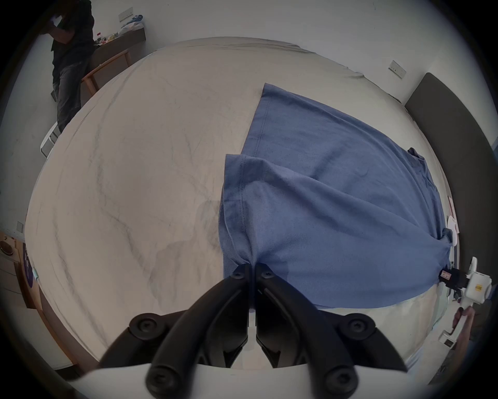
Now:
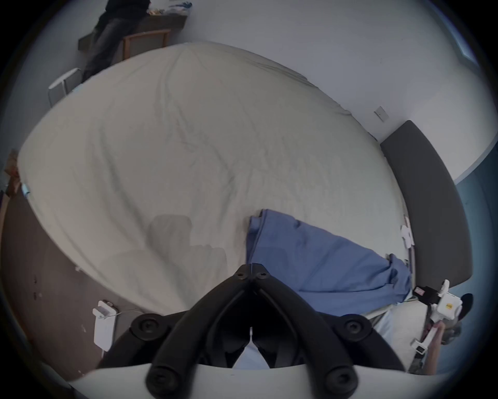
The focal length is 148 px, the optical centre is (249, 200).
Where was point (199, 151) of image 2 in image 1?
[121, 230]
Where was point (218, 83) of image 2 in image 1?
[164, 94]
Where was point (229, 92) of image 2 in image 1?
[174, 102]
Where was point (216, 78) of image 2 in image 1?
[164, 87]
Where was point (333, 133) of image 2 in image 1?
[348, 106]
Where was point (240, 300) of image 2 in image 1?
on the gripper
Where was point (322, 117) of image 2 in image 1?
[328, 86]
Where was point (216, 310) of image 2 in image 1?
on the gripper
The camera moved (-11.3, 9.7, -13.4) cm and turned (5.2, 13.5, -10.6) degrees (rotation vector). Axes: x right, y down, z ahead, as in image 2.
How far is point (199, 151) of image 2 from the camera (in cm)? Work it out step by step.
Same point in image 1: (121, 230)
Lens distortion: too large to triangulate
Depth by eye ≈ 22.8 cm
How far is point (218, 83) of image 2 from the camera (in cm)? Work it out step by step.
Same point in image 1: (164, 94)
Lens distortion: too large to triangulate
Depth by eye ≈ 35.9 cm
